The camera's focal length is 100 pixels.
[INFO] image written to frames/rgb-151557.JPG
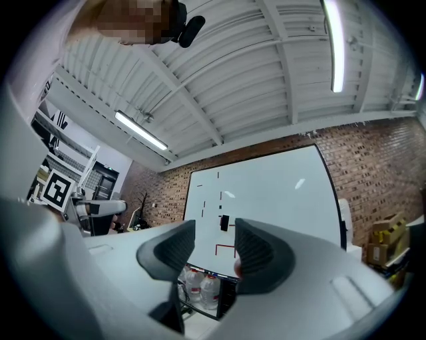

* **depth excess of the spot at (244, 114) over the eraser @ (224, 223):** 1.01 m.
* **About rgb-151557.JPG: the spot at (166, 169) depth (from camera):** 2.88 m.
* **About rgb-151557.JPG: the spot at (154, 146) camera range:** 2.48 m.
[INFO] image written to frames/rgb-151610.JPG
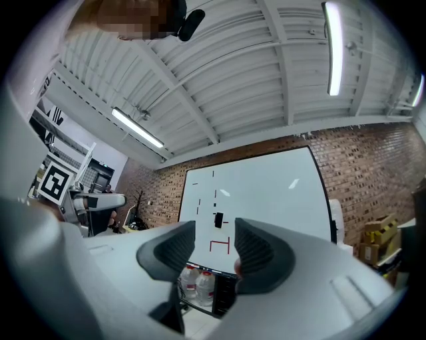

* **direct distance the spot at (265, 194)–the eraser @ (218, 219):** 0.38 m.
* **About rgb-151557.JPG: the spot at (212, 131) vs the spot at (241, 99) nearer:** The spot at (241, 99).
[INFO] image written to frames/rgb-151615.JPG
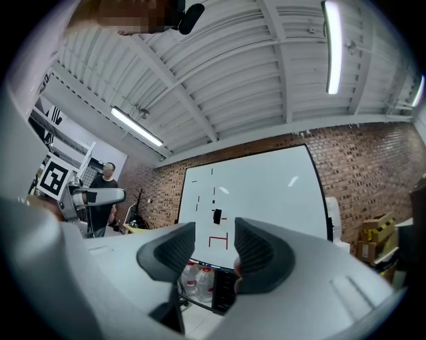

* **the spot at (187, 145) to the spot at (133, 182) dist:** 3.10 m.
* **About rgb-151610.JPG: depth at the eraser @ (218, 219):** 0.69 m.
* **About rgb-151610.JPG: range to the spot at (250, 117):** 1.73 m.
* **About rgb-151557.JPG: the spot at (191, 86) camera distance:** 1.29 m.
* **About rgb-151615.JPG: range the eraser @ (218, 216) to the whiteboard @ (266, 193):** 0.39 m.
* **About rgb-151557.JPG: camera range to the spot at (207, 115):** 1.75 m.
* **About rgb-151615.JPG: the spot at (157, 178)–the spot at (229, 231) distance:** 2.67 m.
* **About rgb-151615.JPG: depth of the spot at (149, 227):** 2.06 m.
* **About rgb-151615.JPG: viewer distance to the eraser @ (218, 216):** 0.72 m.
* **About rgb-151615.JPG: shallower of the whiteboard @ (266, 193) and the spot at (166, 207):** The whiteboard @ (266, 193).
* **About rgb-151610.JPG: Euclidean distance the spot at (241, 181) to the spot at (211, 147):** 1.60 m.
